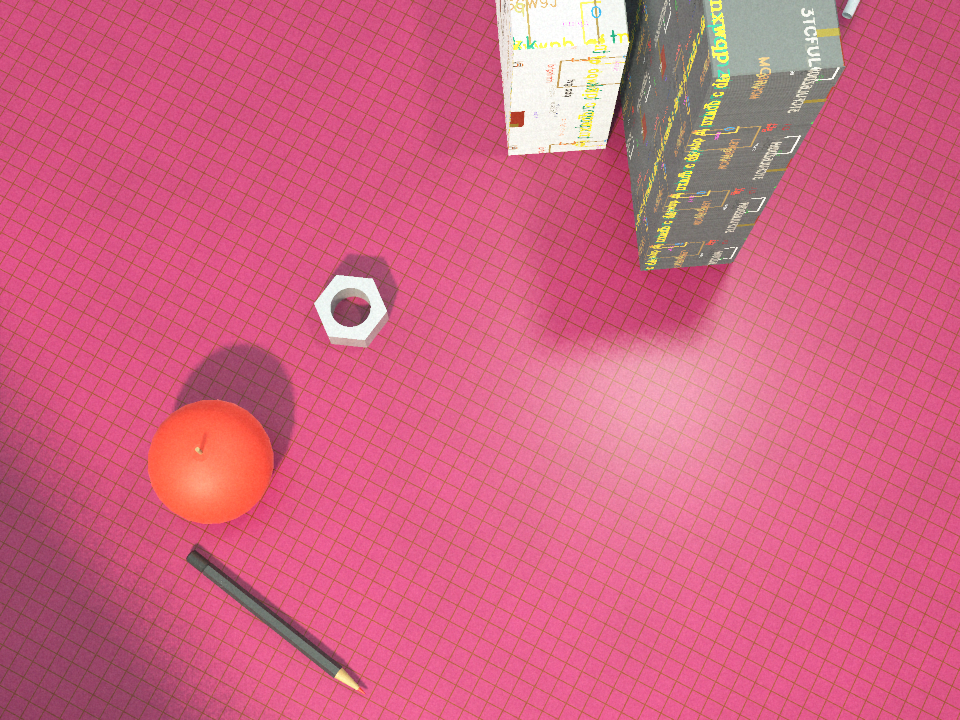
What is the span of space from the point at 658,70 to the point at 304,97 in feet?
0.873

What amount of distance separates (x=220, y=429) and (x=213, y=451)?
0.044 feet

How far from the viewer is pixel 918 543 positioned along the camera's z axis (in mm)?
907

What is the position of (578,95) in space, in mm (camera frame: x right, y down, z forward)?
(57, -152, 872)

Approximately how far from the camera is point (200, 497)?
0.853m

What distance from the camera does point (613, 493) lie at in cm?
91.3

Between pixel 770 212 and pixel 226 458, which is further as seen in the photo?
pixel 770 212

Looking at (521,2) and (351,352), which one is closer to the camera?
(521,2)

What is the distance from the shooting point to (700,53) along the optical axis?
0.675 meters

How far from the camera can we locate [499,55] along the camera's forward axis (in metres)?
0.975

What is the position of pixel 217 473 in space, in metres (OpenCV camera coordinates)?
(-0.147, 0.064, 0.851)

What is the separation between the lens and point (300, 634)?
35.02 inches

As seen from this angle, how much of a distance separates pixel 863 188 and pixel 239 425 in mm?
415

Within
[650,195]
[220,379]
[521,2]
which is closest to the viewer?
[521,2]

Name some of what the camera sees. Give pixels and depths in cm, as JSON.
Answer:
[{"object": "pencil", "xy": [270, 619], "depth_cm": 88.9}]

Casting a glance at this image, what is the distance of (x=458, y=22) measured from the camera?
980 millimetres

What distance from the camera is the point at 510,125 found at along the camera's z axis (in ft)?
2.986

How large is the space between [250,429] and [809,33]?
15.36 inches
